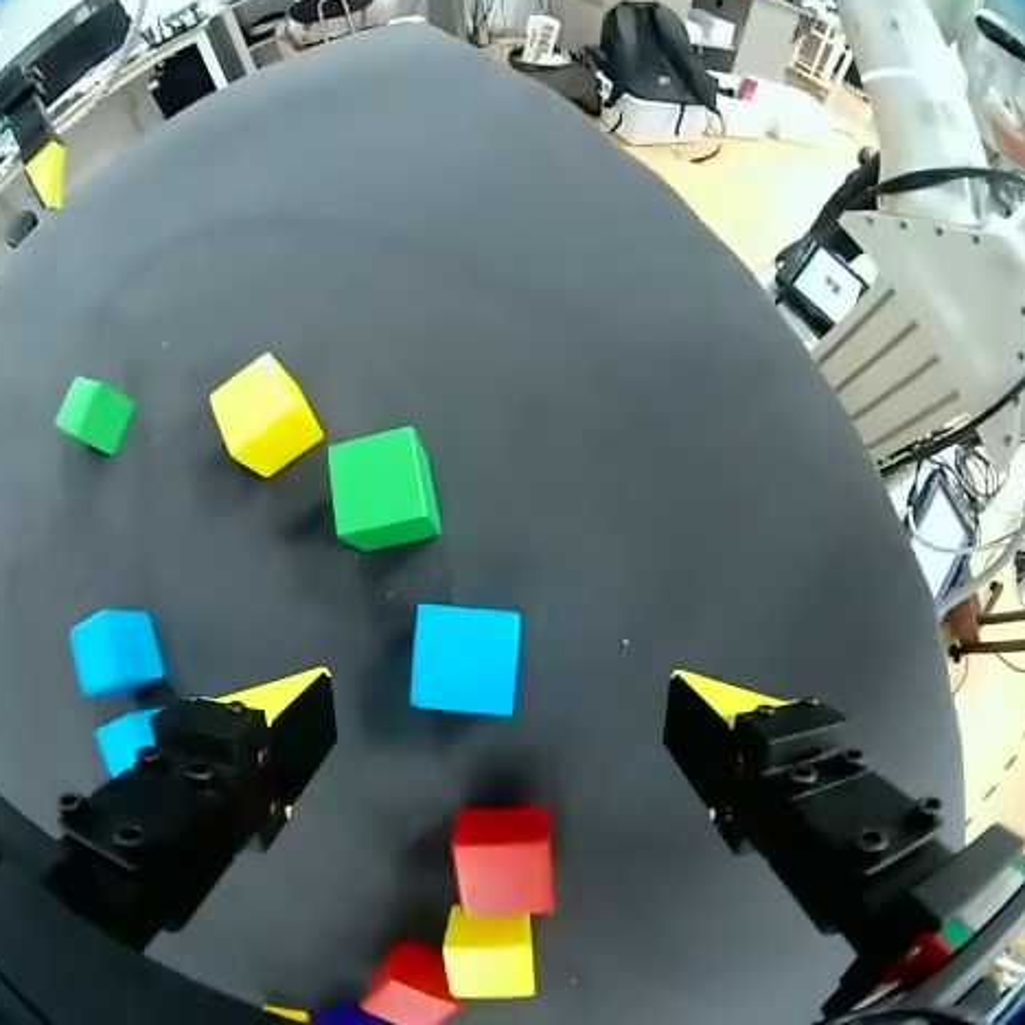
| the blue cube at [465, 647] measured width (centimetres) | 3.0 |
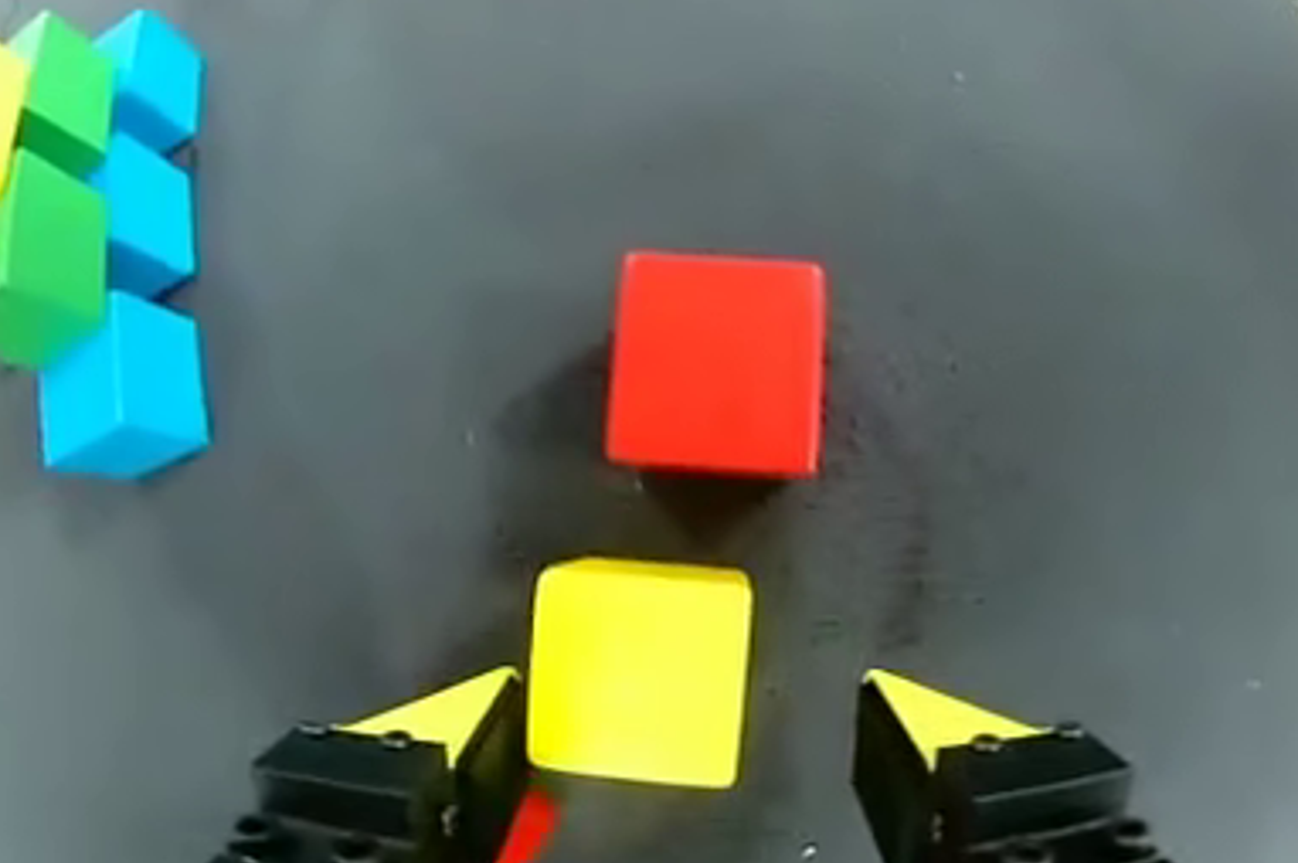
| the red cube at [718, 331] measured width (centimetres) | 2.9 |
